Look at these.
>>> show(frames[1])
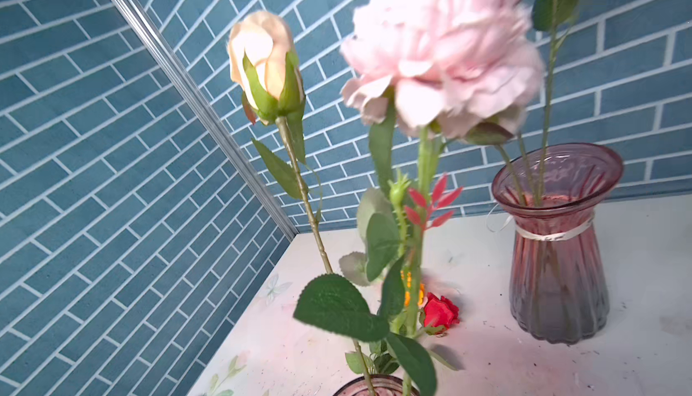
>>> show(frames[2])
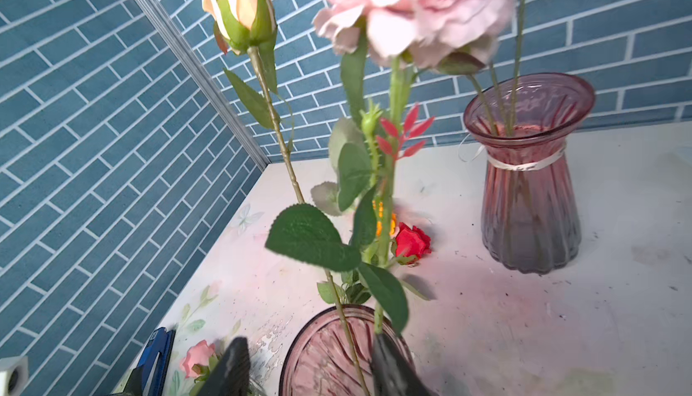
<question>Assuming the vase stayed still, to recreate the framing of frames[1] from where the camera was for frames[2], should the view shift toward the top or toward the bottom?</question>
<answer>toward the top</answer>
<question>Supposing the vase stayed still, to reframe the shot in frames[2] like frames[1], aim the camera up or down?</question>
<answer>up</answer>
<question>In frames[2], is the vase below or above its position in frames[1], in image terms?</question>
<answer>above</answer>
